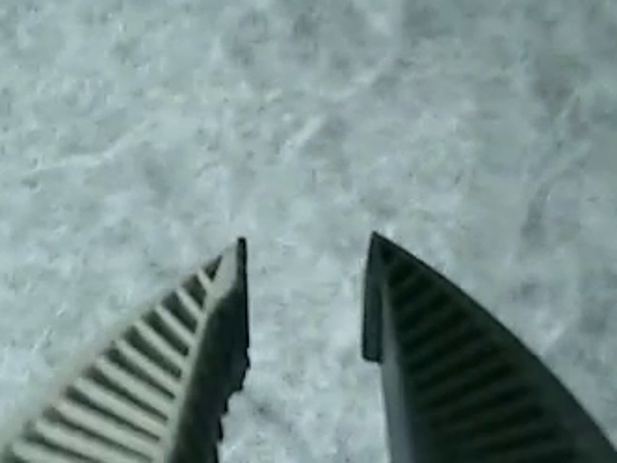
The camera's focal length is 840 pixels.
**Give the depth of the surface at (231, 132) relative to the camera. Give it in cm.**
20.1 cm

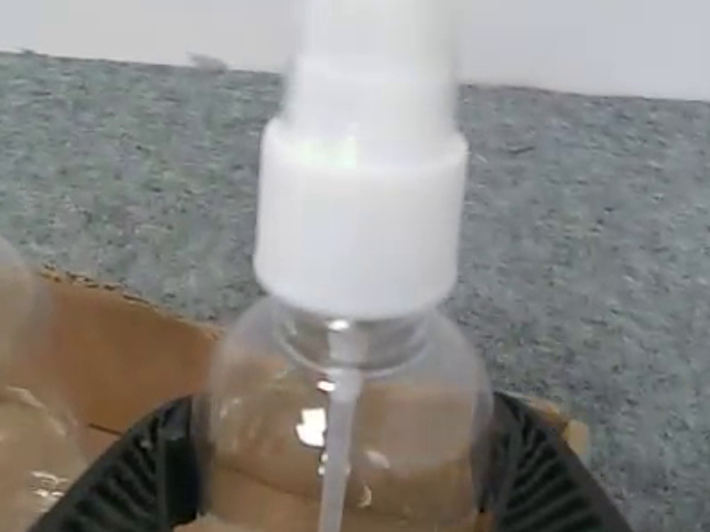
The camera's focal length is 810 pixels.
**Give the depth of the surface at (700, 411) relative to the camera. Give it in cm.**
24.6 cm

